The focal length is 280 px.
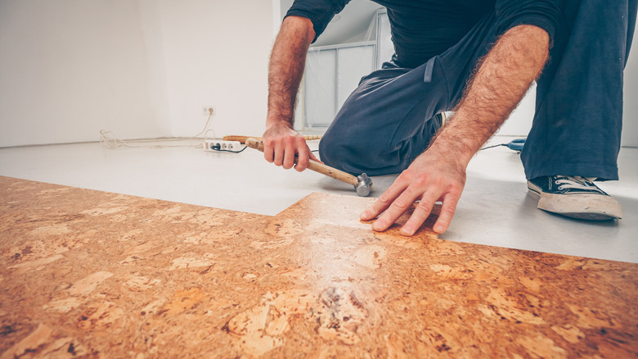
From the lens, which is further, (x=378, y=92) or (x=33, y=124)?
(x=33, y=124)

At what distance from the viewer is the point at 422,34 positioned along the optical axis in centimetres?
126

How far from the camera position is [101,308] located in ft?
1.32

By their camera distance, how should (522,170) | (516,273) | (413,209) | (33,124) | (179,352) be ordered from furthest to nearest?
(33,124), (522,170), (413,209), (516,273), (179,352)

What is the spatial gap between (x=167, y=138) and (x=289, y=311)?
395 centimetres

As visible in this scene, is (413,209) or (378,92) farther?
(378,92)

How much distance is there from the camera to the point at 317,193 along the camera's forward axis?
1025 mm

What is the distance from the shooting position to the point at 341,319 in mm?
384

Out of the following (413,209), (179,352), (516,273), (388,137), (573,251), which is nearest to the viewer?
(179,352)

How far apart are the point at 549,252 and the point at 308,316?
54cm

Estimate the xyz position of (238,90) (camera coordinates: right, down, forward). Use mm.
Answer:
(-987, -1087, 3449)

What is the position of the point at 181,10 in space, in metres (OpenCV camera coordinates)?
(-1.71, -2.10, 3.50)

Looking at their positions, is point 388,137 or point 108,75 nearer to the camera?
point 388,137

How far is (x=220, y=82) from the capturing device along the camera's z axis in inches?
138

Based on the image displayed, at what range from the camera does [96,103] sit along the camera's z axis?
125 inches

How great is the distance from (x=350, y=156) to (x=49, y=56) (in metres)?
3.34

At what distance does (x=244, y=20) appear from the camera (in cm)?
322

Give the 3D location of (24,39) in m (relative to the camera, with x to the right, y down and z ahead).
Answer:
(-2.75, -1.30, 2.62)

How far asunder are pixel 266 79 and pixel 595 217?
3086 mm

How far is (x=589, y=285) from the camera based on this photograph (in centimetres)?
47

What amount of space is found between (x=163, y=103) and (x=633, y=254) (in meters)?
4.39

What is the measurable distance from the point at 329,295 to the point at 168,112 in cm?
416

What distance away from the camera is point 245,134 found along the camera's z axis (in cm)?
355
